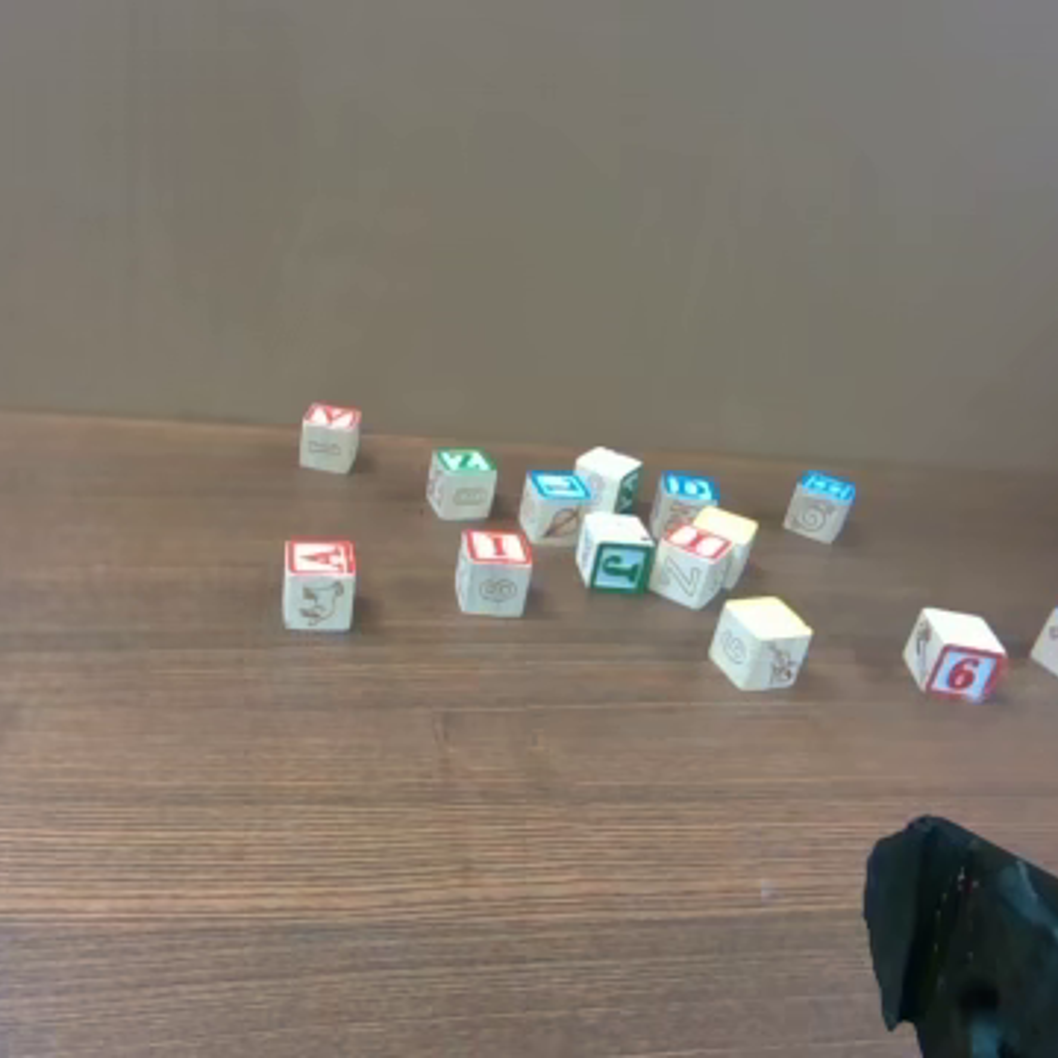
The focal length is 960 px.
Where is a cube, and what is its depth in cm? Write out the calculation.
Pixel: (762, 636)
Edge pixels: (745, 690), (775, 598)
Apparent span = √((775 − 745)² + (690 − 598)²) = 97 px
True span ≈ 4.5 cm
Depth = focal length × true span / apparent span = 960 × 4.5 / 97 = 44.5 cm
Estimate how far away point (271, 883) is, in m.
0.305
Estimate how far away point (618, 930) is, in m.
0.306
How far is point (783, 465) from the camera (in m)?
0.672
